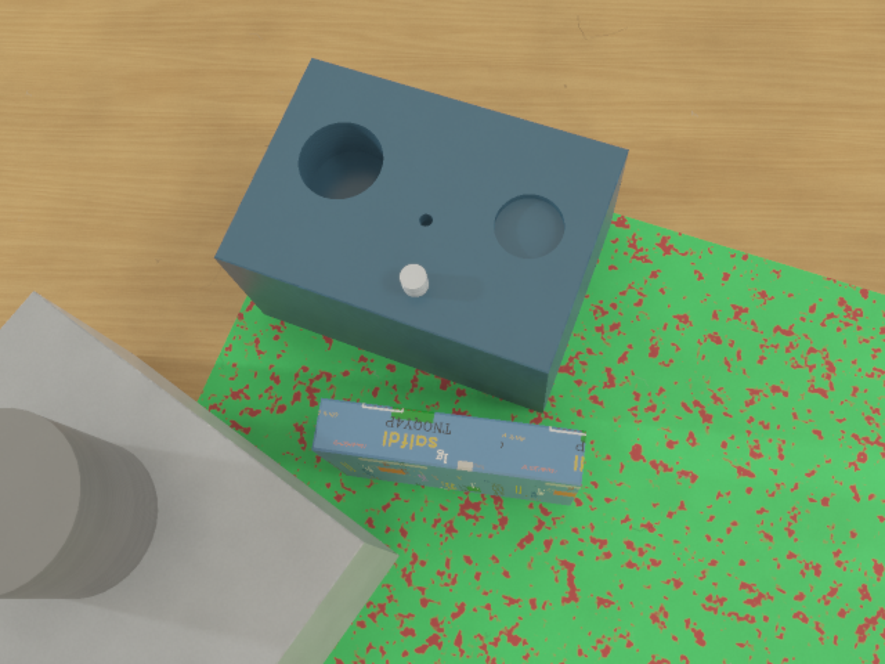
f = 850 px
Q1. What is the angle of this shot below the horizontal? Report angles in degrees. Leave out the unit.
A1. 72

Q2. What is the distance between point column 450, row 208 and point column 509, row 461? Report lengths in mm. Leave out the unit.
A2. 90

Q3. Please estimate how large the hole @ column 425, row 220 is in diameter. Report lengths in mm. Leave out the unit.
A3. 5

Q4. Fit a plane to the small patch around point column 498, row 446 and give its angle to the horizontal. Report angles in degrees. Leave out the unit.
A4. 0

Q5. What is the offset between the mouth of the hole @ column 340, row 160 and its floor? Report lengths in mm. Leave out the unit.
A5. 21

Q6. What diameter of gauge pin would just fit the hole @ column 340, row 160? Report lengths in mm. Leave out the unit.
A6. 31

